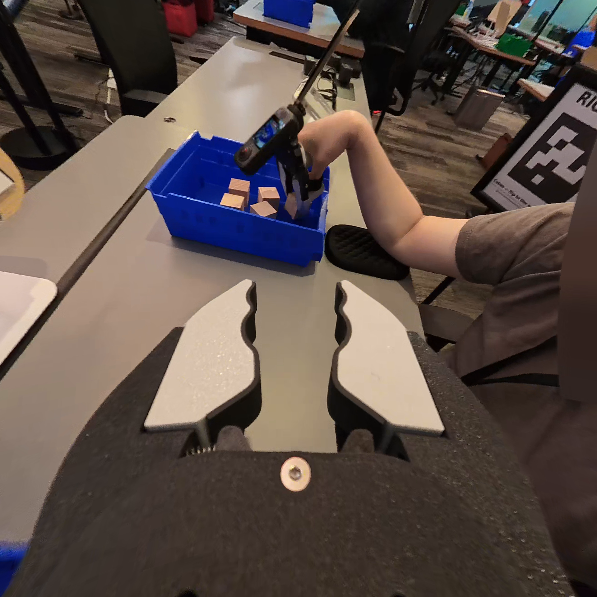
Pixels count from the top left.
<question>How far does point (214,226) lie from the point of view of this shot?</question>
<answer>About 428 millimeters.</answer>
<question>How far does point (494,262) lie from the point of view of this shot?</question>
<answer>About 371 millimeters.</answer>
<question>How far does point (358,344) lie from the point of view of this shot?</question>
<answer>About 86 millimeters.</answer>
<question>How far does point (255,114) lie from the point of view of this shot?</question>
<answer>About 903 millimeters.</answer>
